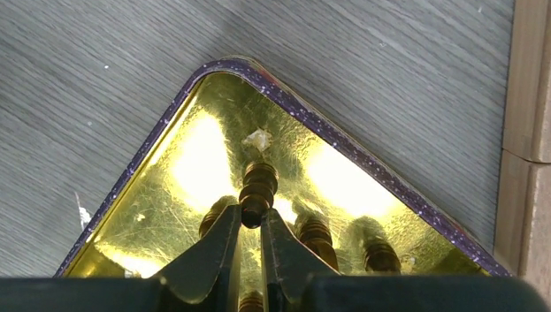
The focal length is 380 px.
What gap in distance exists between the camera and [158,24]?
0.173m

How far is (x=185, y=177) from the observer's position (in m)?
0.184

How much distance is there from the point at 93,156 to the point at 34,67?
5.1 centimetres

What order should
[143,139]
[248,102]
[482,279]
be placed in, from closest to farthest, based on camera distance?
[482,279], [248,102], [143,139]

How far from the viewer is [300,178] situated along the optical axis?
183mm

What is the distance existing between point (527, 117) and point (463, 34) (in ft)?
0.145

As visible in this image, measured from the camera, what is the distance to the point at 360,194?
0.601 ft

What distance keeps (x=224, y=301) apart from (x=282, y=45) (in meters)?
0.124

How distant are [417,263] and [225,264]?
0.444 feet

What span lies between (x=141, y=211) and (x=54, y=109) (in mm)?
67

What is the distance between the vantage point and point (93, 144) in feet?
0.625

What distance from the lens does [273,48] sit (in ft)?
0.575

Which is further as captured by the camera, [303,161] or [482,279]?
[303,161]

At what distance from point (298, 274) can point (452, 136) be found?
13.6 cm

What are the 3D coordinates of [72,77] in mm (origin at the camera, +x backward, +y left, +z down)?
(-181, 98, -38)

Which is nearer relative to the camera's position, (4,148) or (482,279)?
(482,279)

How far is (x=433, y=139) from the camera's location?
18.6cm

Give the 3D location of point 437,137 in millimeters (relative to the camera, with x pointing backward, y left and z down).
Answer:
(-186, -77, -9)

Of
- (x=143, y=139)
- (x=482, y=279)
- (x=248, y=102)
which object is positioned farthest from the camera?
(x=143, y=139)

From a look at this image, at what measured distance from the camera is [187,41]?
0.574 ft

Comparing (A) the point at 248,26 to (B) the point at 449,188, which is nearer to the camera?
(A) the point at 248,26

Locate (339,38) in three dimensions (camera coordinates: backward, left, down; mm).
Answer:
(-174, -28, -52)

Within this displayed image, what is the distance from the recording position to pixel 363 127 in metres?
0.185
